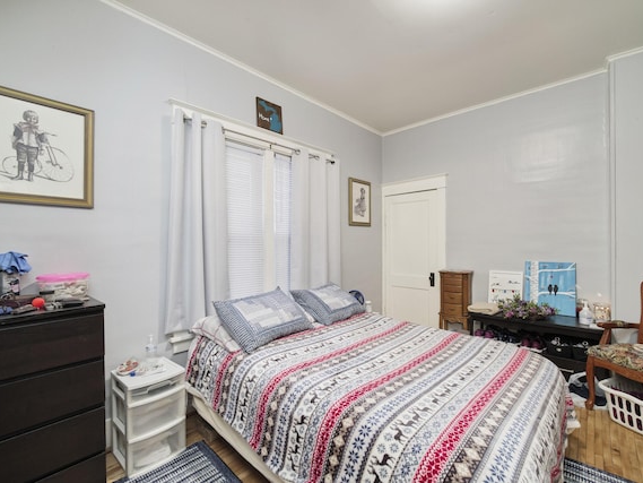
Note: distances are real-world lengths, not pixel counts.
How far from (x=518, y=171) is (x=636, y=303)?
1.56m

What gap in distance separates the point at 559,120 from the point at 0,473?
4.66 m

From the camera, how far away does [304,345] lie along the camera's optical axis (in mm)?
2002

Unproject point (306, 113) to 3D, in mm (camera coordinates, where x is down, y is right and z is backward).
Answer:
(-1369, -156, -3212)

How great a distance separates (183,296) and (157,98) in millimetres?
1446

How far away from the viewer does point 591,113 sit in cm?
281

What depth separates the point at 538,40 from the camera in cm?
231

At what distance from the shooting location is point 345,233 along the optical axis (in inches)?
145

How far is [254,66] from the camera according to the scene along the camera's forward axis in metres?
2.66

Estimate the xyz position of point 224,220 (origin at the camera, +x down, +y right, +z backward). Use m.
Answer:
(-0.17, -0.78, -2.42)

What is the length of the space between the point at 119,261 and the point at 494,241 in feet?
11.7

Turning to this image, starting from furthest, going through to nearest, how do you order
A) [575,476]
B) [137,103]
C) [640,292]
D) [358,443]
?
[640,292] → [137,103] → [575,476] → [358,443]

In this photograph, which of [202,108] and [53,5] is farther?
[202,108]

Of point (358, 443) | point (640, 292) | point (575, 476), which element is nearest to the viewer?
point (358, 443)

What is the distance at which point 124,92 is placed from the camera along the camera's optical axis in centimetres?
200

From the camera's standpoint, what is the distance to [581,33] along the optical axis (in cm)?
225

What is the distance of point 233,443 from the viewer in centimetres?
180

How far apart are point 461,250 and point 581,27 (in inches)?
86.5

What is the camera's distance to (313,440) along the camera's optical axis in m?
1.30

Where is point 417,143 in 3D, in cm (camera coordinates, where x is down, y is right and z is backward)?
(-129, 127, -393)

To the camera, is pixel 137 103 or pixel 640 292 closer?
pixel 137 103

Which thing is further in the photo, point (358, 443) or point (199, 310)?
point (199, 310)

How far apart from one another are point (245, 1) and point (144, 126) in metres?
1.07
